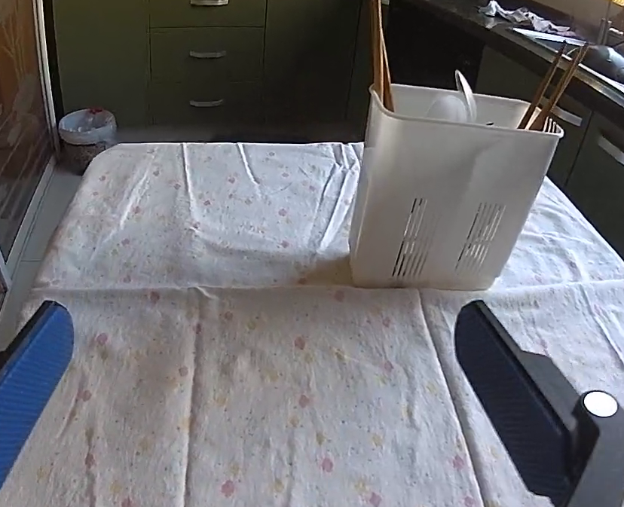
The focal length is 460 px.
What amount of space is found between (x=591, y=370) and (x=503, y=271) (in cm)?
13.3

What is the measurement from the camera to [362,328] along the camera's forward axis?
355 millimetres

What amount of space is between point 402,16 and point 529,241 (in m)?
1.22

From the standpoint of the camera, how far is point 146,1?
4.966ft

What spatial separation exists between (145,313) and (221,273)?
74 millimetres

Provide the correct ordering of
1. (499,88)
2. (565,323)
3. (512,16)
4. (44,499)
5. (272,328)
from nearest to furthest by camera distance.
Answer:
(44,499)
(272,328)
(565,323)
(499,88)
(512,16)

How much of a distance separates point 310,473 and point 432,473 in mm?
77

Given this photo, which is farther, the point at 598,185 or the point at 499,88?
the point at 499,88

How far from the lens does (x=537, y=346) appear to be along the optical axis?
13.93 inches

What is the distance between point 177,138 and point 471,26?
4.543ft

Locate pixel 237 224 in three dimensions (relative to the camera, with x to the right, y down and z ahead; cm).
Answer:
(-7.0, -2.8, 43.6)

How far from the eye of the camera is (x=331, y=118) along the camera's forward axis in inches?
82.50

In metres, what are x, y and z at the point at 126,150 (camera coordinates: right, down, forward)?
(-0.223, -0.121, 0.518)

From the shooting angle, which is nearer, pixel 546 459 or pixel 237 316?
pixel 546 459

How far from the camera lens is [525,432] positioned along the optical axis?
80 millimetres

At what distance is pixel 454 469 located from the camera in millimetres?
269

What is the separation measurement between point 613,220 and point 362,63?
137.3 centimetres

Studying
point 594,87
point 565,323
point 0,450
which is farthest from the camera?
point 594,87

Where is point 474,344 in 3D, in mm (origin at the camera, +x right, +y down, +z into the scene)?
(39, 23, 106)

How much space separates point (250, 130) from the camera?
2031 mm

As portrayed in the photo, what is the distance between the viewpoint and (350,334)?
350mm

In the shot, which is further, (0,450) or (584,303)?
(584,303)

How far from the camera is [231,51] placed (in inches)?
69.03
